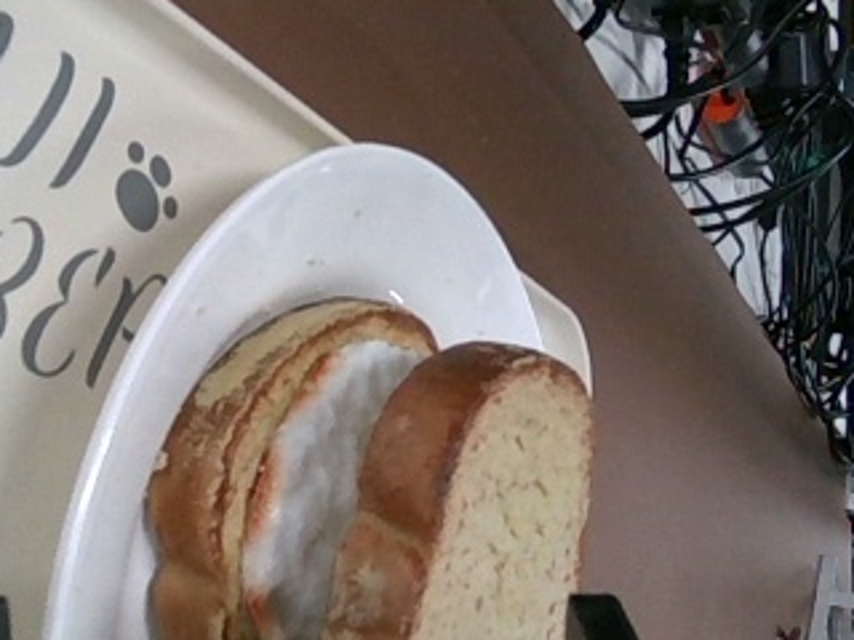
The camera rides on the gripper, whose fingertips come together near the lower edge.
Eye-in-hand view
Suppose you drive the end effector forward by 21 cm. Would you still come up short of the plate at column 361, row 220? No.
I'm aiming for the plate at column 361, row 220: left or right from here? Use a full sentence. To grasp the plate at column 361, row 220, the jaws have to slide right.
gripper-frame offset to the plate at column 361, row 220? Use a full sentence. In the tool frame, the offset from the fingertips to the plate at column 361, row 220 is 1.2 cm right, 5.7 cm up and 10.5 cm forward.
